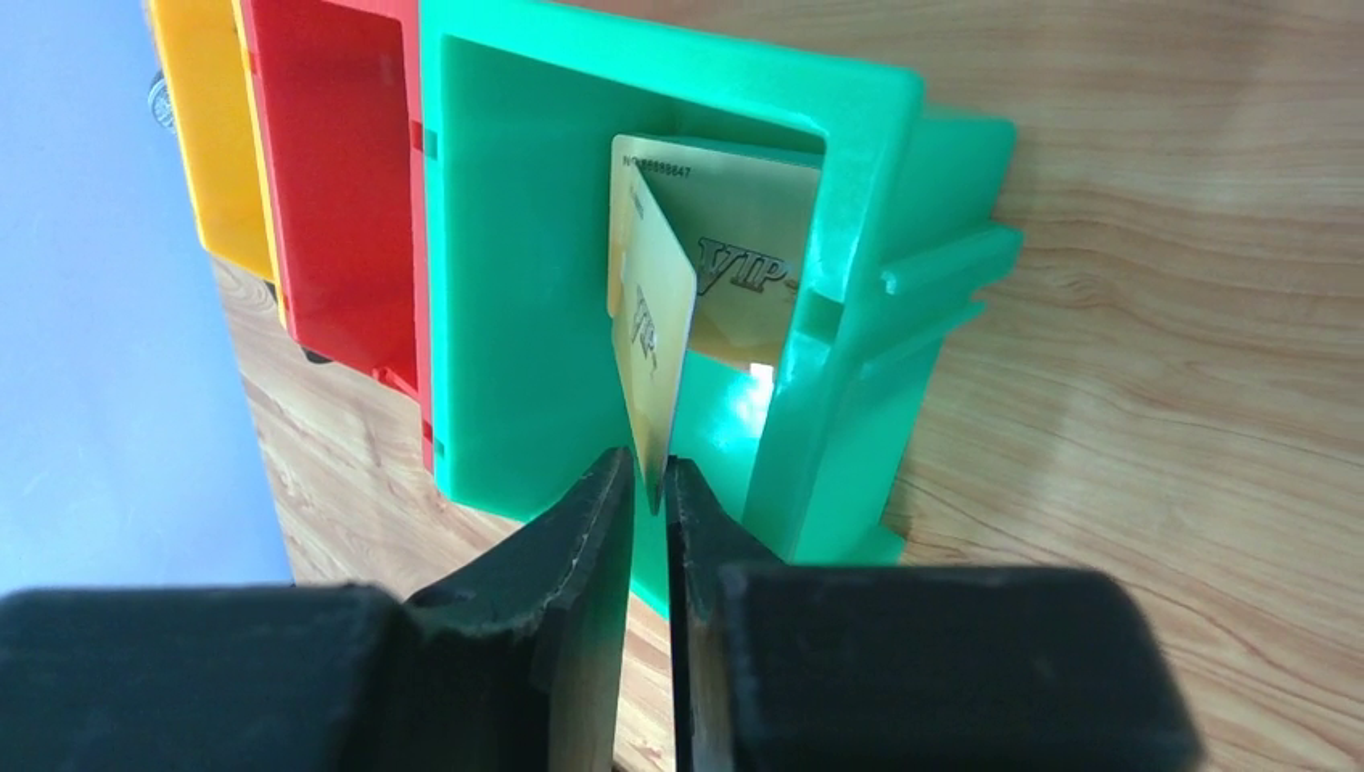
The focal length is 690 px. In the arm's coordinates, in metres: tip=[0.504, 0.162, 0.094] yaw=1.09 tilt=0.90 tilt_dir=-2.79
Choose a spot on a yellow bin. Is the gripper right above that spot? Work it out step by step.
Yellow bin: at (209, 145)
Spot straight below the gripper: (832, 383)
Error right in the image ≈ -0.306 m
Error up in the image ≈ 0.072 m
Image right, in the arm's axes = (cos(yaw), sin(yaw)) = (cos(1.09), sin(1.09)) = (0.462, 0.887)
Image up, in the arm's axes = (-sin(yaw), cos(yaw)) = (-0.887, 0.462)
Move = error right · image right + error up · image up = -0.306 · (0.462, 0.887) + 0.072 · (-0.887, 0.462) = (-0.205, -0.238) m
Goal = tip + move = (0.504, 0.162) + (-0.205, -0.238) = (0.299, -0.076) m
Distance to move = √((-0.205)² + (-0.238)²) = 0.314 m
Lined up (within 0.02 m)? 0.314 ≥ 0.02, so no
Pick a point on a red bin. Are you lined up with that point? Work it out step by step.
Red bin: at (328, 177)
Spot straight below the gripper: (832, 383)
Error right in the image ≈ -0.187 m
Error up in the image ≈ 0.057 m
Image right, in the arm's axes = (cos(yaw), sin(yaw)) = (cos(1.09), sin(1.09)) = (0.462, 0.887)
Image up, in the arm's axes = (-sin(yaw), cos(yaw)) = (-0.887, 0.462)
Move = error right · image right + error up · image up = -0.187 · (0.462, 0.887) + 0.057 · (-0.887, 0.462) = (-0.137, -0.140) m
Goal = tip + move = (0.504, 0.162) + (-0.137, -0.140) = (0.367, 0.022) m
Distance to move = √((-0.137)² + (-0.140)²) = 0.196 m
Lined up (within 0.02 m)? 0.196 ≥ 0.02, so no
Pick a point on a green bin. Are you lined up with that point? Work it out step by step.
Green bin: at (517, 242)
Spot straight below the gripper: (832, 383)
Error right in the image ≈ -0.063 m
Error up in the image ≈ 0.041 m
Image right, in the arm's axes = (cos(yaw), sin(yaw)) = (cos(1.09), sin(1.09)) = (0.462, 0.887)
Image up, in the arm's axes = (-sin(yaw), cos(yaw)) = (-0.887, 0.462)
Move = error right · image right + error up · image up = -0.063 · (0.462, 0.887) + 0.041 · (-0.887, 0.462) = (-0.065, -0.037) m
Goal = tip + move = (0.504, 0.162) + (-0.065, -0.037) = (0.439, 0.125) m
Distance to move = √((-0.065)² + (-0.037)²) = 0.075 m
Lined up (within 0.02 m)? 0.075 ≥ 0.02, so no
